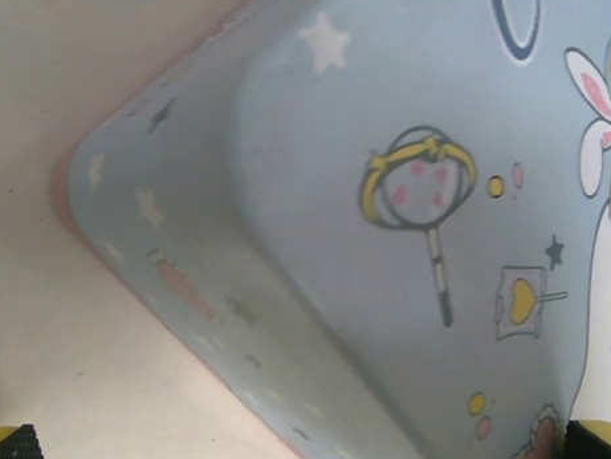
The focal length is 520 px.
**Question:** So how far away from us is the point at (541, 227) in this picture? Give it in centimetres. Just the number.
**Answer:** 8.5

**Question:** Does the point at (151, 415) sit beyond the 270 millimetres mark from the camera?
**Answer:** No

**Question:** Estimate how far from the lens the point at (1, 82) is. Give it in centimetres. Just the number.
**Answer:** 9.9

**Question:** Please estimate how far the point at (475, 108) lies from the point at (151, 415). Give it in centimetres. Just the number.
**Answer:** 9.6

